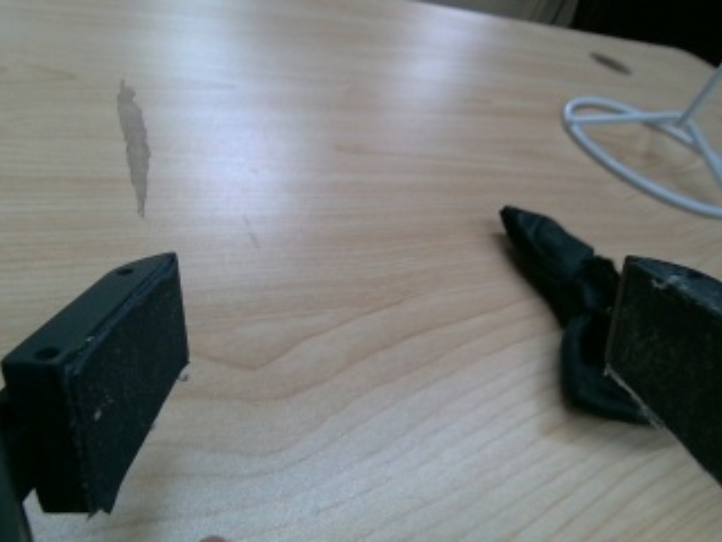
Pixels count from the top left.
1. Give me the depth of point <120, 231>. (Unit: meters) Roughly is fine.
0.15 m
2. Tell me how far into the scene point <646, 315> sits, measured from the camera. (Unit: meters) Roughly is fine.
0.09 m
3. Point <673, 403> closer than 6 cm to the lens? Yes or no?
No
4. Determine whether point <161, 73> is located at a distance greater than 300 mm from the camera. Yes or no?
No
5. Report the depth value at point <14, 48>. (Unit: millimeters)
207 mm
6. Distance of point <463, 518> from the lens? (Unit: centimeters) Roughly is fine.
12 cm
